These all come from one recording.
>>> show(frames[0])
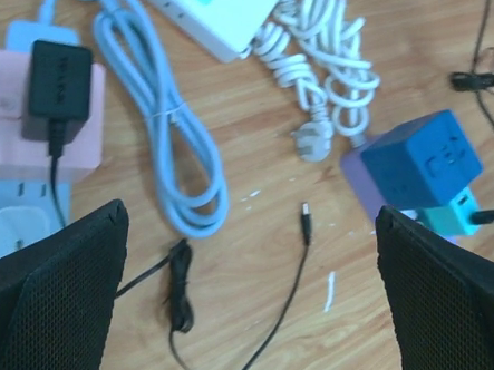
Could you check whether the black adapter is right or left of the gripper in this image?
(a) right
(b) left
b
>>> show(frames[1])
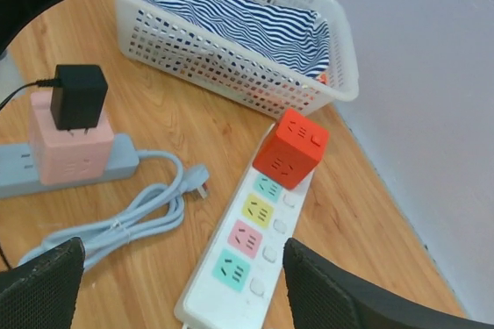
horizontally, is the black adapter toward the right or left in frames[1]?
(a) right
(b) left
b
